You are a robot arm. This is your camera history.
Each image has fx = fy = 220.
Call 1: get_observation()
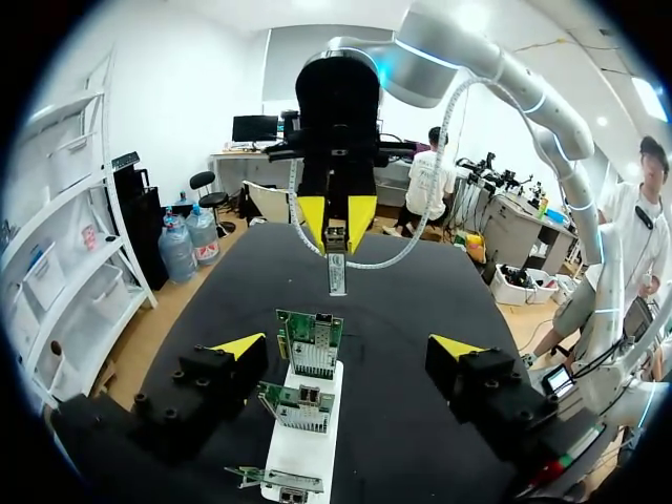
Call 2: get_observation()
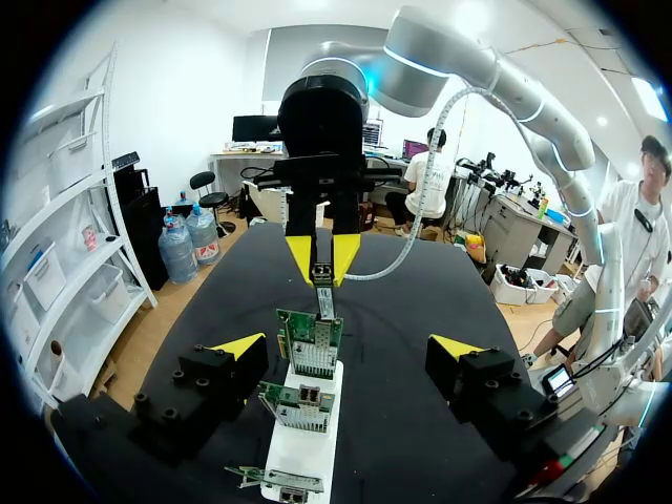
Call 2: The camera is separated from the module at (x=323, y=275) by 0.18 metres.
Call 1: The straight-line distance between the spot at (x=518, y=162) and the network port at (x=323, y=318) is 3.49 metres.
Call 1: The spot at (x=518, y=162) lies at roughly 2.22 metres from the camera.
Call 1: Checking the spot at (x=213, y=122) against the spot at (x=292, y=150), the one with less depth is the spot at (x=292, y=150).
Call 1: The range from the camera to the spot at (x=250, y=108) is 2.43 metres.
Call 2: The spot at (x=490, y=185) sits 1.69 metres from the camera.
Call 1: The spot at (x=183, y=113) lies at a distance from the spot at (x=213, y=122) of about 0.56 metres.
